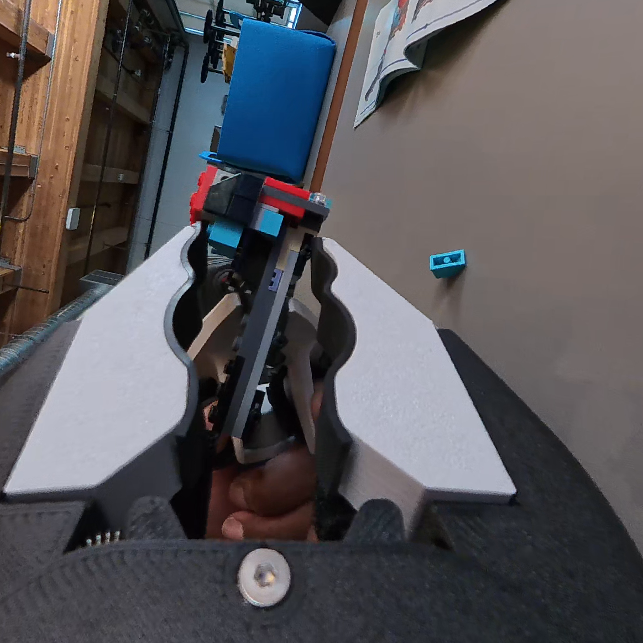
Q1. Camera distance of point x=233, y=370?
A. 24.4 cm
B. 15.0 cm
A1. B

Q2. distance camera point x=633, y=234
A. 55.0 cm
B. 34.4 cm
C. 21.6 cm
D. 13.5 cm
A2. D

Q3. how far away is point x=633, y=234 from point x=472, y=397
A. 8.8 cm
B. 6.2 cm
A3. A

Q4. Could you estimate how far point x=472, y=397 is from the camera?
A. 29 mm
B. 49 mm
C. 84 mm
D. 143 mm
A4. C

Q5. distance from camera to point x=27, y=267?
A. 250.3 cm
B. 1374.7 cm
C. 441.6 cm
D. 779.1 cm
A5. C

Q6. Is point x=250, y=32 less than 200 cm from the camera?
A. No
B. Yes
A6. B

